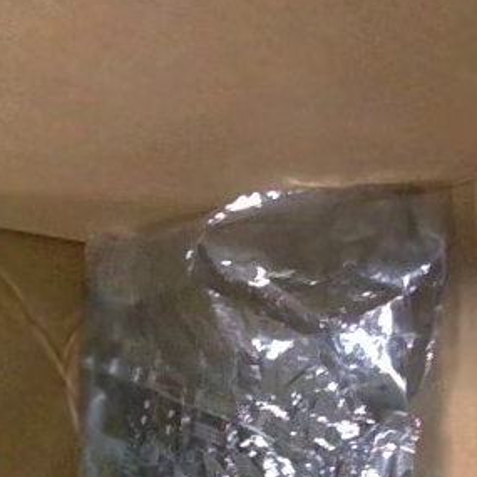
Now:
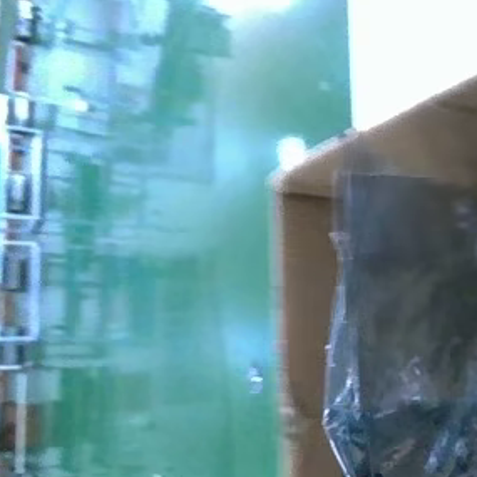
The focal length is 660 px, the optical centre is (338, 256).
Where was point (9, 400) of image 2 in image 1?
out of view
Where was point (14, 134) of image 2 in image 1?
out of view
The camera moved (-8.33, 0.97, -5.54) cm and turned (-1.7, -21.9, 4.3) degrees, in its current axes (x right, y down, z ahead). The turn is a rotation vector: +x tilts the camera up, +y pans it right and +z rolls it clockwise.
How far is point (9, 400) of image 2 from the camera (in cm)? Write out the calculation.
Same point in image 1: out of view, so can't triangulate
Estimated depth ≈ 551.0 cm
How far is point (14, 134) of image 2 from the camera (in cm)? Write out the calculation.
Same point in image 1: out of view, so can't triangulate
Estimated depth ≈ 574.9 cm
